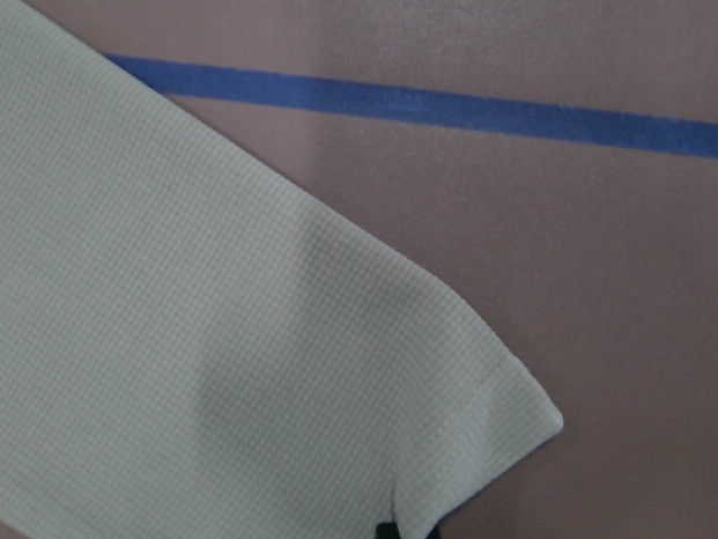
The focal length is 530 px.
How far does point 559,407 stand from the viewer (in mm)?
154

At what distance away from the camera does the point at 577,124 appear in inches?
6.11

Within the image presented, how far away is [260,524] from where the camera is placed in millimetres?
157

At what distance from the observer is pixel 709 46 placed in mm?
153

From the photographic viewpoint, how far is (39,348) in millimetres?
163

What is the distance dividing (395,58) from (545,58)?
0.044 meters

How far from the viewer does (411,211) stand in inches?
6.21

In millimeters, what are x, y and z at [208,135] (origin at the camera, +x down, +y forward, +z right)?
(-40, 160, -45)

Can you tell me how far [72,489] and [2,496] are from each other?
0.022m

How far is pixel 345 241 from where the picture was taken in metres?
0.156

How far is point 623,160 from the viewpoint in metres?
0.155

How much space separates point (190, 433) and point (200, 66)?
110mm

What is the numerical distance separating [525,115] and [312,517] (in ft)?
0.437

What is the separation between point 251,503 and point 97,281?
0.265ft

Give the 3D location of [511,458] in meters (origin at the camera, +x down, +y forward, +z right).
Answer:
(0.054, 0.152, 0.044)

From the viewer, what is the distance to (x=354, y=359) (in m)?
0.157

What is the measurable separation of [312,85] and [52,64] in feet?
0.262

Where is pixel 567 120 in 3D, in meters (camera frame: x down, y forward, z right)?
(-0.043, 0.155, 0.061)
